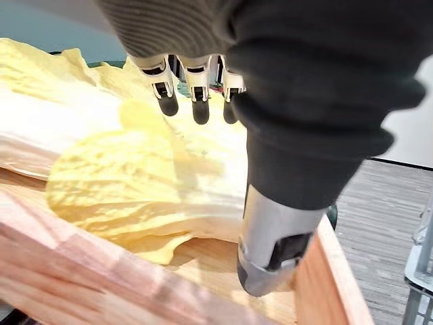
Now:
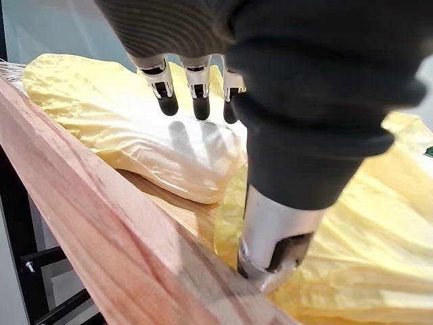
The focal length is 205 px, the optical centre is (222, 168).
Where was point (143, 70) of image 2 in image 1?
on the gripper
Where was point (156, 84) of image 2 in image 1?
on the gripper
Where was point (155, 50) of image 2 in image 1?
on the gripper
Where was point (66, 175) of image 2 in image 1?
out of view
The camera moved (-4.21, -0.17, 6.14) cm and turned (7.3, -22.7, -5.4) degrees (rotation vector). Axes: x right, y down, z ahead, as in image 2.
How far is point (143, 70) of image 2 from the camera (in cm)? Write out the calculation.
Same point in image 1: it moves with the camera, so can't triangulate
Depth ≈ 13.3 cm
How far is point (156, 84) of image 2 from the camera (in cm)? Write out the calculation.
Same point in image 1: it moves with the camera, so can't triangulate
Depth ≈ 15.0 cm
